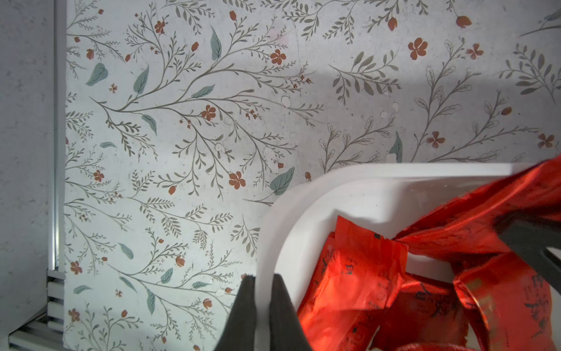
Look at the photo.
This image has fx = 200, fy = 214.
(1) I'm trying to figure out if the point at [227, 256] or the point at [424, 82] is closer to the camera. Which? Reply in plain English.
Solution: Of the point at [227, 256] and the point at [424, 82], nearest the camera position is the point at [424, 82].
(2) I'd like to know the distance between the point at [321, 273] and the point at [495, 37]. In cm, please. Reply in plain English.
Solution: distance from the point at [321, 273] to the point at [495, 37] is roughly 23.8 centimeters
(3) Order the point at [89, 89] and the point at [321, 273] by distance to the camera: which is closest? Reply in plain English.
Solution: The nearer to the camera, of the point at [89, 89] and the point at [321, 273], is the point at [321, 273].
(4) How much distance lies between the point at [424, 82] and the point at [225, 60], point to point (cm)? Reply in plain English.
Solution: The direct distance between the point at [424, 82] and the point at [225, 60] works out to 19.6 centimeters.
